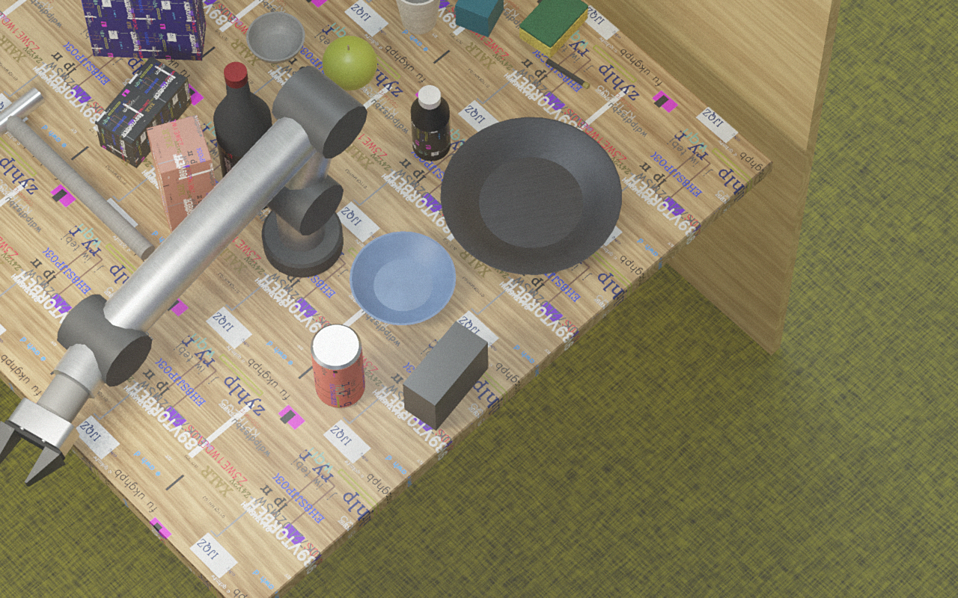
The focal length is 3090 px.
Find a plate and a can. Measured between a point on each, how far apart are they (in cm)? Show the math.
Plate: pixel (531, 196), depth ≈ 420.2 cm
Can: pixel (337, 365), depth ≈ 395.4 cm
Difference in the image plane ≈ 33.8 cm
Depth difference = 420.2 - 395.4 = 24.8 cm
Distance = √(difference in the image plane² + depth difference²) = √(33.8² + 24.8²) = 41.9 cm
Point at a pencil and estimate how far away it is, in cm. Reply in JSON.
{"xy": [566, 72], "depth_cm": 428.8}
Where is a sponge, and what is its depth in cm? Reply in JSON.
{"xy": [552, 24], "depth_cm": 429.5}
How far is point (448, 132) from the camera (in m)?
4.197
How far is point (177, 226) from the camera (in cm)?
412.8
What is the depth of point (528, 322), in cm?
411.7
